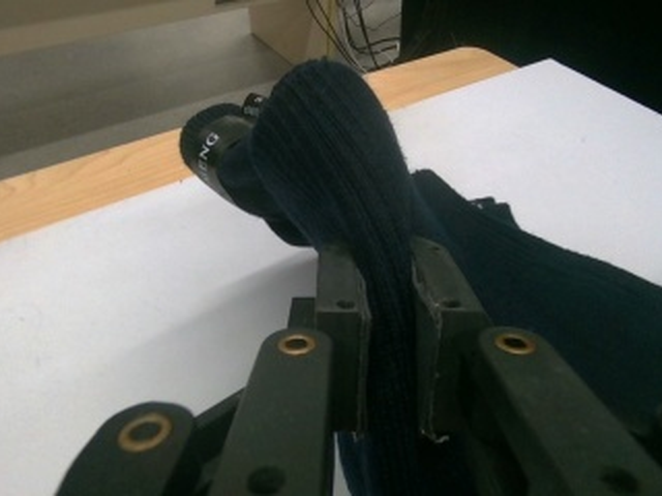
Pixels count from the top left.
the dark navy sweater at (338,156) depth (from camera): 4 inches.
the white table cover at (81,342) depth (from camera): 9 inches.
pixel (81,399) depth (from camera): 8 inches.
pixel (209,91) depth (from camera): 63 inches.
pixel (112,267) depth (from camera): 10 inches.
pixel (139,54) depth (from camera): 70 inches.
